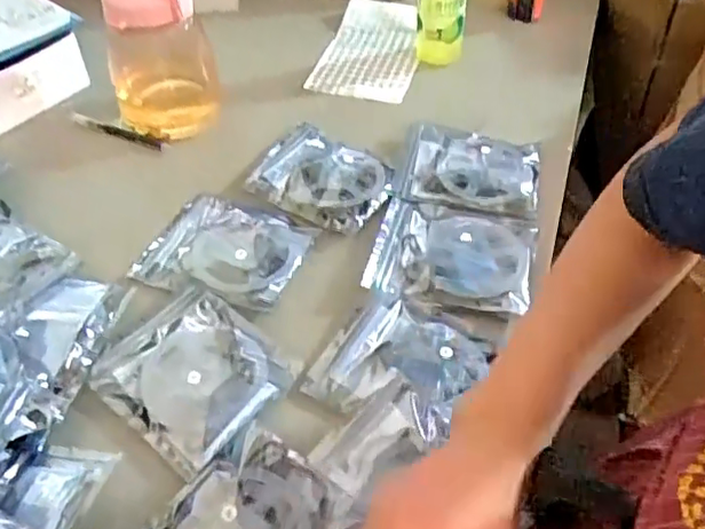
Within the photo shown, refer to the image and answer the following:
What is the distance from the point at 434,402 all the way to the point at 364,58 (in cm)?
53.3

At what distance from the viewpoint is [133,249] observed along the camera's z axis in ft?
2.54

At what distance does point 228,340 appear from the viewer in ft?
1.81

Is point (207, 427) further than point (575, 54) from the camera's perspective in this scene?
No

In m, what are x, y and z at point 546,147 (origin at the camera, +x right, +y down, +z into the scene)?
(0.209, -0.127, 0.716)

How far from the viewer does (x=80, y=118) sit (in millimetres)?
794

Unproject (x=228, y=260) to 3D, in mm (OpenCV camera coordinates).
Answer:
(-115, -4, 616)

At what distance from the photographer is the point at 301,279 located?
0.61m

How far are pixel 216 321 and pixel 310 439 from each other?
13.7 centimetres

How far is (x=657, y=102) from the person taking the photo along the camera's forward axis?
99.1 cm

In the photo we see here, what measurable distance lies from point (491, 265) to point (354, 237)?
0.14m

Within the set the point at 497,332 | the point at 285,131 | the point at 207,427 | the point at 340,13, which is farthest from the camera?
the point at 340,13

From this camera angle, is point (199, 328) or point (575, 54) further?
point (575, 54)

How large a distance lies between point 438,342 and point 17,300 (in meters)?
0.35

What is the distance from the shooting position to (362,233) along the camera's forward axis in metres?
0.66

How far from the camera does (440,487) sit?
367mm

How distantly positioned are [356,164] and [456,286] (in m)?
0.19

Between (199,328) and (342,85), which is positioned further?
(342,85)

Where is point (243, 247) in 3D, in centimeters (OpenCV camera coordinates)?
(-10.3, -1.6, 62.5)

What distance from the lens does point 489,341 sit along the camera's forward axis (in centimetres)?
55.5

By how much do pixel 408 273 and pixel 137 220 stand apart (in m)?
0.35

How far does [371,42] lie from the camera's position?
37.71 inches

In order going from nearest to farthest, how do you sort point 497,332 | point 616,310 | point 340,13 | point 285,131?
1. point 616,310
2. point 497,332
3. point 285,131
4. point 340,13
